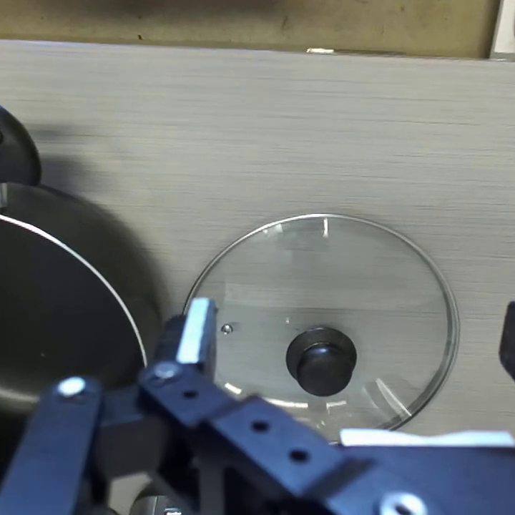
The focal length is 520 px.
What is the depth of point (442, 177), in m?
0.419
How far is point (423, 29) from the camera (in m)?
1.266
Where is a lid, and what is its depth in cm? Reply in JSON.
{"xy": [325, 287], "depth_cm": 45.9}
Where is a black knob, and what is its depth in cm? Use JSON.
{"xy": [322, 349], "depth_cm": 42.2}
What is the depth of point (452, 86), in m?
0.391
